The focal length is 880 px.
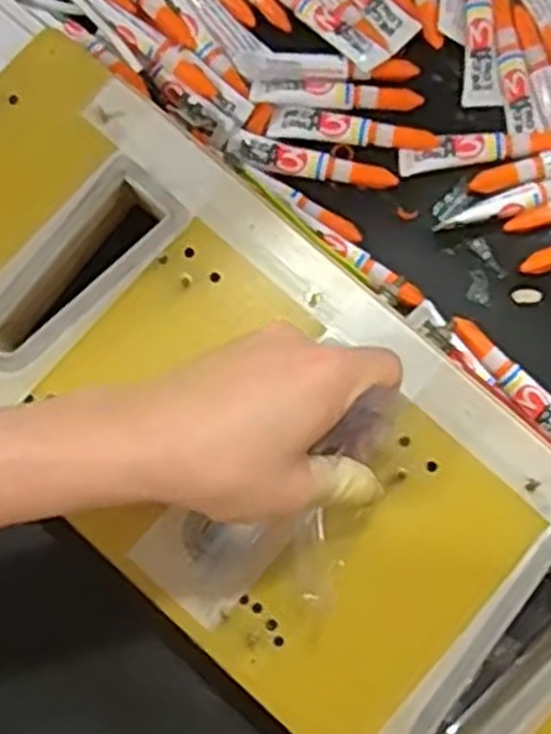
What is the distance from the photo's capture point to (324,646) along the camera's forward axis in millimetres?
377

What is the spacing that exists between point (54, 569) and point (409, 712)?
0.570ft

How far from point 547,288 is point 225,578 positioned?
215mm

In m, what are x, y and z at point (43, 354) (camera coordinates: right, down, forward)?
(-0.104, -0.006, 0.394)

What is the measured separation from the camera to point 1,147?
410 mm

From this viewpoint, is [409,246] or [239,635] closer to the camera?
[239,635]

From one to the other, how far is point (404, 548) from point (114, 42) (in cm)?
28.3

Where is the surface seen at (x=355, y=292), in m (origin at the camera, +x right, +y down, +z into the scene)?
(0.036, -0.034, 0.401)

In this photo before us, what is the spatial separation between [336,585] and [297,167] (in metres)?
0.20

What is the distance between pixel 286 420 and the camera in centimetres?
30.8

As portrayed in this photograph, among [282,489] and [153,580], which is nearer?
[282,489]

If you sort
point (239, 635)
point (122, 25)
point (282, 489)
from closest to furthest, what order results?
point (282, 489), point (239, 635), point (122, 25)

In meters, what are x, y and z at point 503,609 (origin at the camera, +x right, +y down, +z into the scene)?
(0.098, 0.104, 0.378)

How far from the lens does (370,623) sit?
378 mm

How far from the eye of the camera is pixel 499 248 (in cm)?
43.8

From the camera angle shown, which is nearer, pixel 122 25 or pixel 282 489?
pixel 282 489

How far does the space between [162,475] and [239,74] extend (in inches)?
9.47

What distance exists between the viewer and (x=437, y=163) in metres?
0.44

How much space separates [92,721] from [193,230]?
0.24 m

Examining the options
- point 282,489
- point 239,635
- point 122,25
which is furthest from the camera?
point 122,25

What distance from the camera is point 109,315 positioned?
15.62 inches

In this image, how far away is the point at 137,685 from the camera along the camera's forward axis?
41.3cm

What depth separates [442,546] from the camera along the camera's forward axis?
15.10 inches
